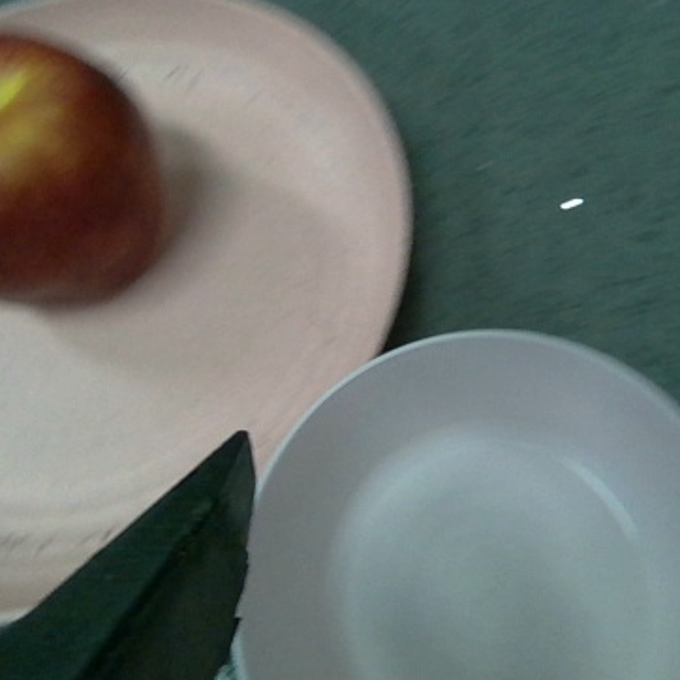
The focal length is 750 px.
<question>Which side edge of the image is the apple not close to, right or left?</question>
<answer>right</answer>
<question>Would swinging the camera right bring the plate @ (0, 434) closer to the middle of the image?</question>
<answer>no</answer>
